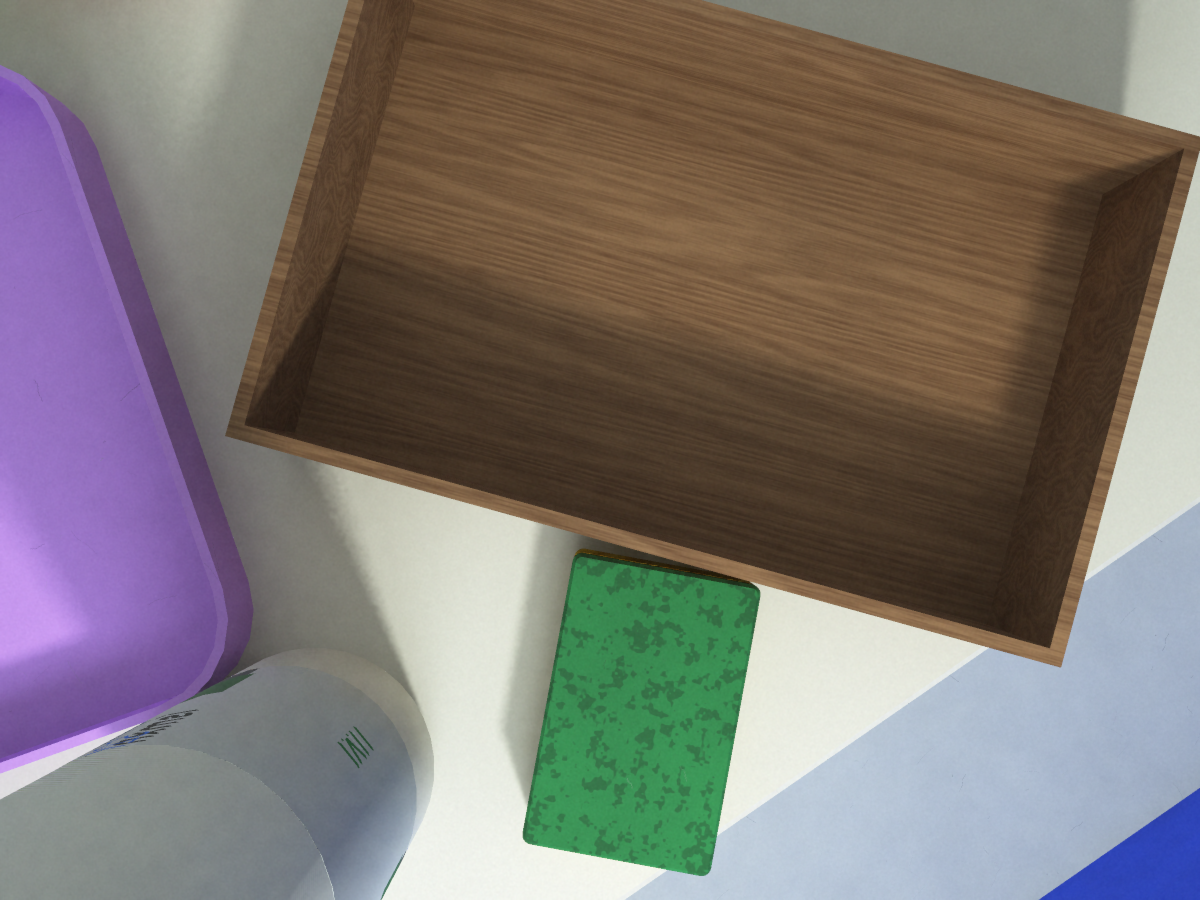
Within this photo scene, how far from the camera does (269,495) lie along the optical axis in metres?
0.413

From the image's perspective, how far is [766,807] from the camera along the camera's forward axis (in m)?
1.017

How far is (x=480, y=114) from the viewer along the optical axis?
1.352ft

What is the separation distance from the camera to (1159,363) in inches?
16.26

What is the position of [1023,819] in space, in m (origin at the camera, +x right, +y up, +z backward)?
(0.330, -0.288, -1.016)

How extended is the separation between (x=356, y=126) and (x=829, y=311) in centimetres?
15.5

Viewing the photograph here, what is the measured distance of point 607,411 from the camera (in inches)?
16.14

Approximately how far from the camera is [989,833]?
1.016 meters

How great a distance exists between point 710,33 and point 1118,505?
19.5 centimetres

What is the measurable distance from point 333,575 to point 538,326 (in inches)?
4.01

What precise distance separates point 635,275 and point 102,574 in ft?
0.630

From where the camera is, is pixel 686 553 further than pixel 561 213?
No

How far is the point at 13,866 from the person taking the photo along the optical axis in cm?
20.7

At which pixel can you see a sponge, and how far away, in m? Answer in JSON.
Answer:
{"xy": [641, 712], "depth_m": 0.381}

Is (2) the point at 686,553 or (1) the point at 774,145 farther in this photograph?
(1) the point at 774,145

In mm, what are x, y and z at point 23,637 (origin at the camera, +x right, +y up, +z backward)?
(-181, -59, -409)

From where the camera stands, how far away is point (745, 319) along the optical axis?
0.410 m
